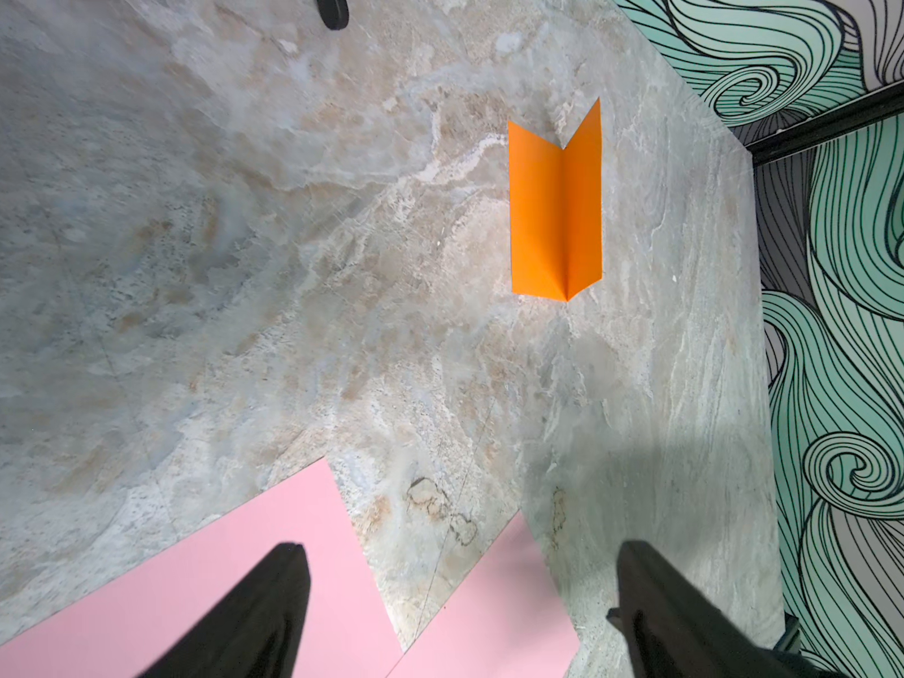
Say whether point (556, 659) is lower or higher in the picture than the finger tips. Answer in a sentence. Point (556, 659) is lower in the picture.
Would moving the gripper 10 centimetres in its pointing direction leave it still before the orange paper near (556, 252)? Yes.
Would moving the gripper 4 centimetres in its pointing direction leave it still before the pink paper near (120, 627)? No.
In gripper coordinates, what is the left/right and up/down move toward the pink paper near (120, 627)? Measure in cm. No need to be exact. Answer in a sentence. The alignment correction needed for the pink paper near (120, 627) in the gripper's own frame is 13 centimetres to the left and 6 centimetres down.
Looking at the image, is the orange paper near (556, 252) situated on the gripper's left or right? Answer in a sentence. The orange paper near (556, 252) lies to the gripper's right.
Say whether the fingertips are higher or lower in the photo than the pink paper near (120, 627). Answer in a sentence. In the photo, the fingertips appear higher than the pink paper near (120, 627).
